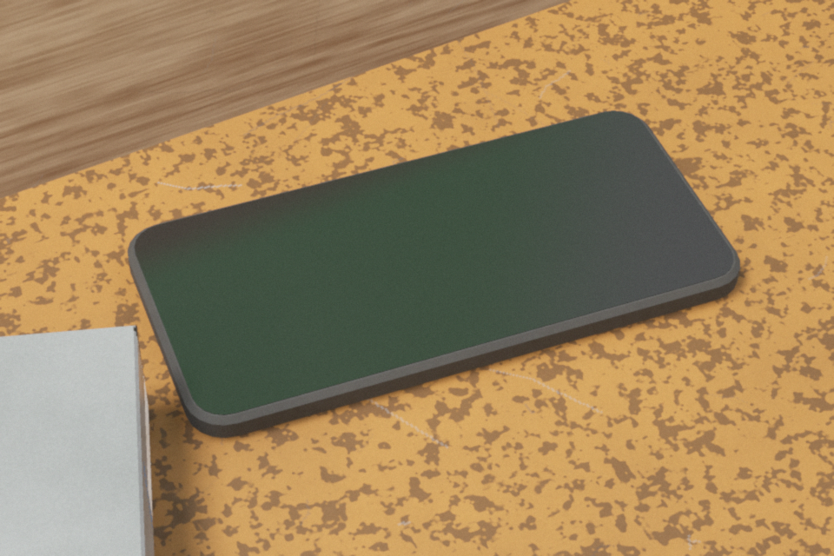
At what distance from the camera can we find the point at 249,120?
22.01 inches

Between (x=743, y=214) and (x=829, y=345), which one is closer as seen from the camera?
(x=829, y=345)

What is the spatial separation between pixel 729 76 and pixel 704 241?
0.08 metres

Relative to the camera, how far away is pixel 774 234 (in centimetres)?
52.9

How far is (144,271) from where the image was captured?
0.51 meters

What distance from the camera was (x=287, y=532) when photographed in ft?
1.50

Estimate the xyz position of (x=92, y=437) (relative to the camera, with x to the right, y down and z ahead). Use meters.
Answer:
(-0.074, 0.036, 0.435)

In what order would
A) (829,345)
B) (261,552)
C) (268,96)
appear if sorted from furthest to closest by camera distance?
(268,96), (829,345), (261,552)

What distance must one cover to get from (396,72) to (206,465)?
15.7 centimetres

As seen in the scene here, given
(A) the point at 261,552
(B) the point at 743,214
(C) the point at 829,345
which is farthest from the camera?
(B) the point at 743,214

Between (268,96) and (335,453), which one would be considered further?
(268,96)

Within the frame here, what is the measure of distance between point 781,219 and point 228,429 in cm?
16.9

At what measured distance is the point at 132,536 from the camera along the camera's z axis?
41.6 cm

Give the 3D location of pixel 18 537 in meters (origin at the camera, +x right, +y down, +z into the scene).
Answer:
(-0.087, 0.056, 0.415)

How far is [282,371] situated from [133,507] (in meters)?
0.07

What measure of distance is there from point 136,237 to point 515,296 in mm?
103

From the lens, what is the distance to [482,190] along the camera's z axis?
52.8 centimetres

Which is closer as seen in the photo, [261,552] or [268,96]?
[261,552]

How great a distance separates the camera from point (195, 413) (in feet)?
1.55

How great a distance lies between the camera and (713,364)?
19.52 inches

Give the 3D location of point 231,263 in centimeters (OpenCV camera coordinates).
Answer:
(-4.9, -0.4, 50.7)

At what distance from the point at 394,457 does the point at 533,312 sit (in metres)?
0.06

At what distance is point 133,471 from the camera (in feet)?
1.41
